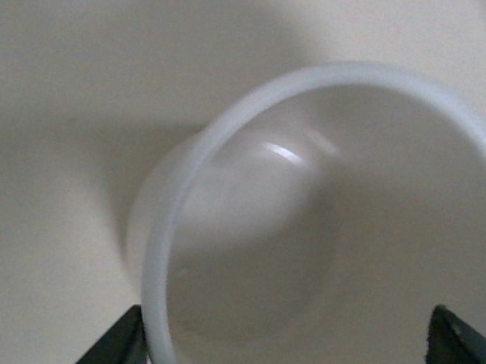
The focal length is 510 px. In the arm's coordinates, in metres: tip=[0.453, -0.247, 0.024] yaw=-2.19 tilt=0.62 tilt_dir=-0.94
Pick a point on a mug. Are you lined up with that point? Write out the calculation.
Mug: at (336, 284)
Where the gripper would land if it went straight down: (204, 274)
Error right in the image ≈ 0.048 m
Error up in the image ≈ -0.002 m
Image right, in the arm's axes = (cos(yaw), sin(yaw)) = (cos(-2.19), sin(-2.19)) = (-0.580, -0.814)
Image up, in the arm's axes = (-sin(yaw), cos(yaw)) = (0.814, -0.580)
Move = error right × image right + error up × image up = 0.048 × (-0.580, -0.814) + (-0.002) × (0.814, -0.580) = (-0.029, -0.038) m
Goal = tip + move = (0.453, -0.247) + (-0.029, -0.038) = (0.424, -0.285) m
Distance to move = √((-0.029)² + (-0.038)²) = 0.048 m
Lined up (within 0.02 m)? 0.048 ≥ 0.02, so no
